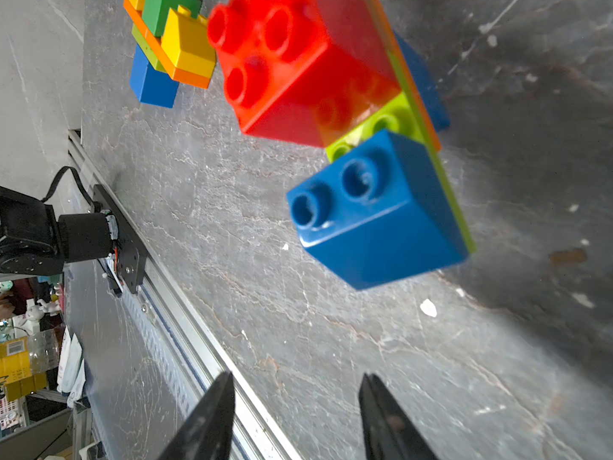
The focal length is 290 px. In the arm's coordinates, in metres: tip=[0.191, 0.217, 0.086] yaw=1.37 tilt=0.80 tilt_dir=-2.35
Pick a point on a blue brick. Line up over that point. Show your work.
Blue brick: at (371, 213)
Going straight down, the gripper lands at: (396, 318)
Gap right in the image ≈ 0.030 m (measured parallel to the ground, though from here the point appears left of the landing spot)
Gap up in the image ≈ 0.055 m
Image right, in the arm's axes = (cos(yaw), sin(yaw)) = (cos(1.37), sin(1.37)) = (0.199, 0.980)
Image up, in the arm's axes = (-sin(yaw), cos(yaw)) = (-0.980, 0.199)
Move = gap right × image right + gap up × image up = 0.030 × (0.199, 0.980) + 0.055 × (-0.980, 0.199) = (-0.048, 0.040) m
Goal = tip + move = (0.191, 0.217) + (-0.048, 0.040) = (0.143, 0.257) m
Distance to move = √((-0.048)² + 0.040²) = 0.062 m
Lined up before the move (within 0.02 m)? 0.062 ≥ 0.02, so no
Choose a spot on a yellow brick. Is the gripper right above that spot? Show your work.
Yellow brick: at (186, 46)
Going straight down, the gripper lands at: (396, 318)
Gap right in the image ≈ -0.156 m
Gap up in the image ≈ 0.169 m
Image right, in the arm's axes = (cos(yaw), sin(yaw)) = (cos(1.37), sin(1.37)) = (0.199, 0.980)
Image up, in the arm's axes = (-sin(yaw), cos(yaw)) = (-0.980, 0.199)
Move = gap right × image right + gap up × image up = -0.156 × (0.199, 0.980) + 0.169 × (-0.980, 0.199) = (-0.197, -0.119) m
Goal = tip + move = (0.191, 0.217) + (-0.197, -0.119) = (-0.006, 0.098) m
Distance to move = √((-0.197)² + (-0.119)²) = 0.230 m
Lined up (within 0.02 m)? 0.230 ≥ 0.02, so no
